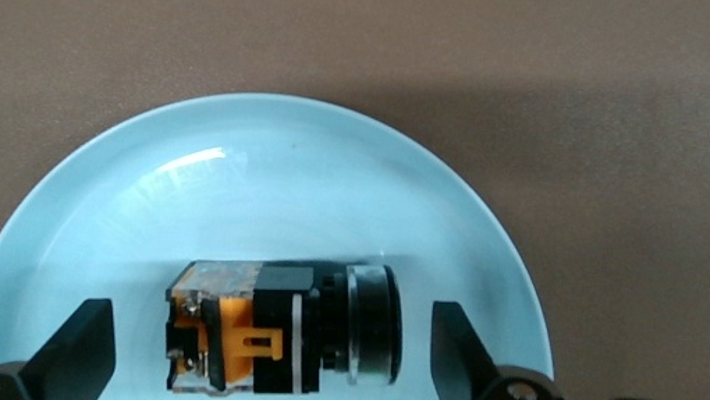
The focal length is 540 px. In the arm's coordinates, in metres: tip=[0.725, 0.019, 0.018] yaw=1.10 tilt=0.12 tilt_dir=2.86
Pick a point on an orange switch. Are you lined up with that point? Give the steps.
Orange switch: pixel (273, 331)
Going straight down, the gripper lands at: (272, 331)
Gap right in the picture ≈ 0.002 m
Gap up in the picture ≈ 0.005 m
Picture right, in the arm's axes = (cos(yaw), sin(yaw)) = (cos(1.10), sin(1.10)) = (0.454, 0.891)
Picture up, in the arm's axes = (-sin(yaw), cos(yaw)) = (-0.891, 0.454)
Move = gap right · picture right + gap up · picture up = 0.002 · (0.454, 0.891) + 0.005 · (-0.891, 0.454) = (-0.004, 0.004) m
Goal = tip + move = (0.725, 0.019) + (-0.004, 0.004) = (0.721, 0.023) m
Distance to move = √((-0.004)² + 0.004²) = 0.006 m
Lined up (within 0.02 m)? 0.006 < 0.02, so yes
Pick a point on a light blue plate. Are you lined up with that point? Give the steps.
Light blue plate: pixel (245, 163)
Going straight down, the gripper lands at: (272, 331)
Gap right in the picture ≈ -0.009 m
Gap up in the picture ≈ 0.050 m
Picture right, in the arm's axes = (cos(yaw), sin(yaw)) = (cos(1.10), sin(1.10)) = (0.454, 0.891)
Picture up, in the arm's axes = (-sin(yaw), cos(yaw)) = (-0.891, 0.454)
Move = gap right · picture right + gap up · picture up = -0.009 · (0.454, 0.891) + 0.050 · (-0.891, 0.454) = (-0.049, 0.015) m
Goal = tip + move = (0.725, 0.019) + (-0.049, 0.015) = (0.676, 0.034) m
Distance to move = √((-0.049)² + 0.015²) = 0.051 m
Lined up (within 0.02 m)? 0.051 ≥ 0.02, so no
